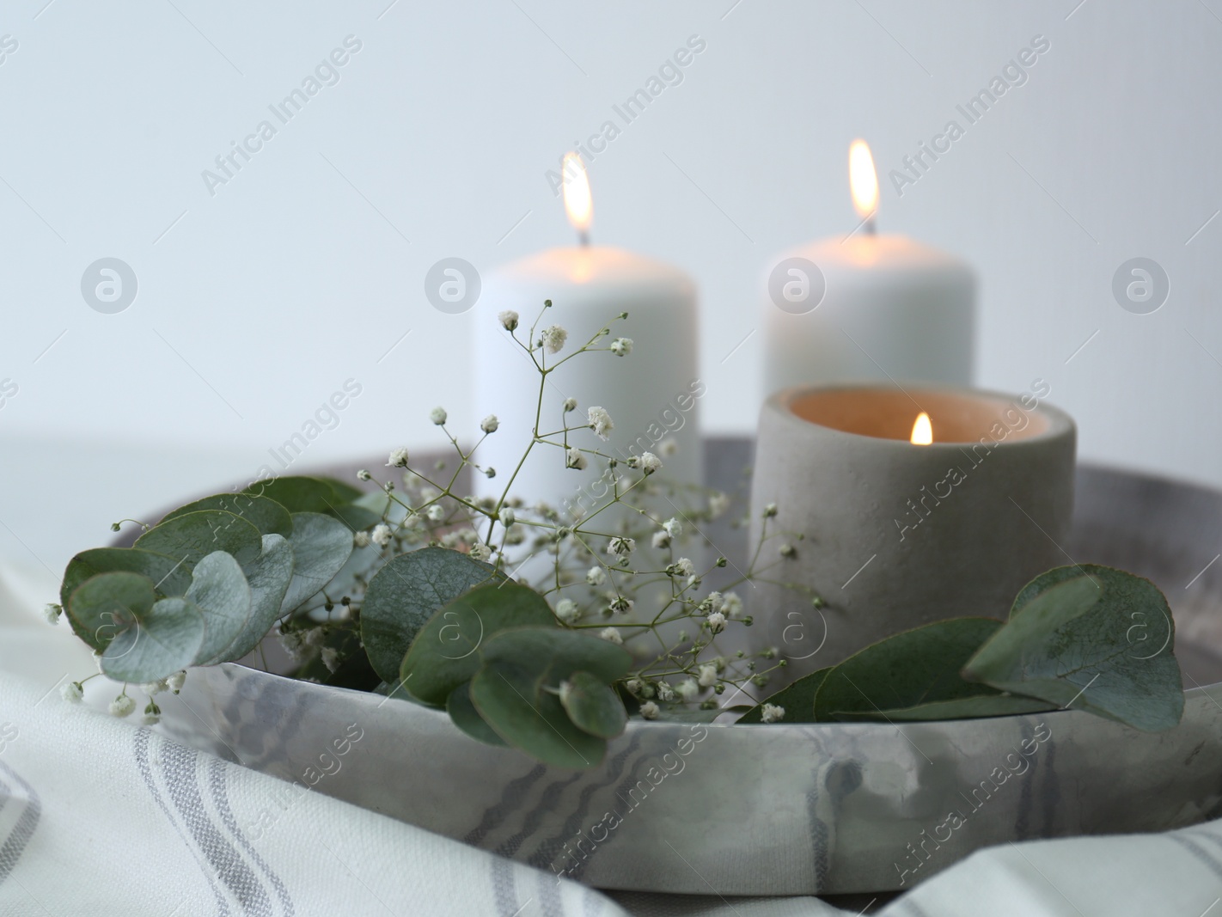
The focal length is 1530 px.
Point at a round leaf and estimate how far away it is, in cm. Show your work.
Pixel: (412, 600)
Edges: (366, 648), (460, 552)
Apparent span = √((460 − 366)² + (648 − 552)²) = 134 px
Actual span ≈ 3.2 cm
Distance from the camera = focal length × actual span / apparent span = 1530 × 3.2 / 134 = 36.5 cm
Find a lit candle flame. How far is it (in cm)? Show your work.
Pixel: (577, 194)
Edges: (571, 153), (584, 241)
Apparent span = √((584 − 571)² + (241 − 153)²) = 89 px
Actual span ≈ 3.2 cm
Distance from the camera = focal length × actual span / apparent span = 1530 × 3.2 / 89 = 55.0 cm
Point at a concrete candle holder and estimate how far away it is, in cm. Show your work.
Pixel: (901, 511)
Edges: (758, 566), (1074, 443)
Apparent span = √((1074 − 758)² + (566 − 443)²) = 339 px
Actual span ≈ 9.2 cm
Distance from the camera = focal length × actual span / apparent span = 1530 × 9.2 / 339 = 41.5 cm
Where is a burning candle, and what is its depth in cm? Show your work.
Pixel: (595, 378)
Edges: (581, 161), (581, 508)
Apparent span = 508 − 161 = 347 px
Actual span ≈ 11.4 cm
Distance from the camera = focal length × actual span / apparent span = 1530 × 11.4 / 347 = 50.3 cm
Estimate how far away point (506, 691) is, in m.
0.34
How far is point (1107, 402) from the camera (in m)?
0.73
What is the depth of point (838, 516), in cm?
41.4
